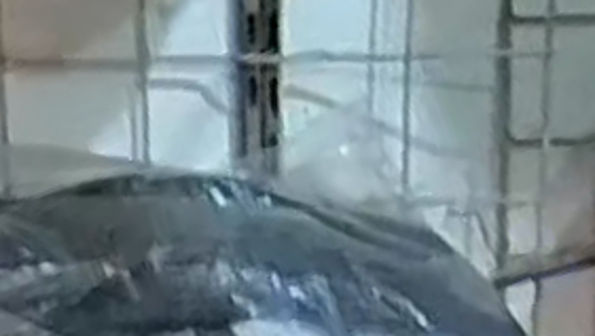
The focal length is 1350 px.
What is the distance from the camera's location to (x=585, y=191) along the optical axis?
601 millimetres

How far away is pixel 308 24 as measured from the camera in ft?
1.854

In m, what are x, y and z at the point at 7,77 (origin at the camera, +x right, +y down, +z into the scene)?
(-0.116, -0.037, 0.534)

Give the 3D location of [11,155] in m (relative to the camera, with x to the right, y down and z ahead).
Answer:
(-0.115, -0.005, 0.535)

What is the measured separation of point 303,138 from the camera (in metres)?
0.551

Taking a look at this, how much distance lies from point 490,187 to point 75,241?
0.694 feet

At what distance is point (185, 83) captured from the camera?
1.813ft

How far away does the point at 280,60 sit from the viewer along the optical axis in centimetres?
55.2

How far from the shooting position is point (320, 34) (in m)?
0.568

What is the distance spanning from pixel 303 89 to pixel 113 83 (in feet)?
0.264

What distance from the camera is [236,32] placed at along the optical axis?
1.805 ft

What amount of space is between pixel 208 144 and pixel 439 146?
3.79 inches

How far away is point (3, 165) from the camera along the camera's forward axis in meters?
0.534

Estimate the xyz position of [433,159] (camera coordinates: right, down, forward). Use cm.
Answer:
(5.6, -0.3, 56.8)

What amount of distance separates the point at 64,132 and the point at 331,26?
0.119 m

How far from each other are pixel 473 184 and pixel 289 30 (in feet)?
0.339

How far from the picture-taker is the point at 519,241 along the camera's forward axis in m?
0.582

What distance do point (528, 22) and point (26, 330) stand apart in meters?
0.262
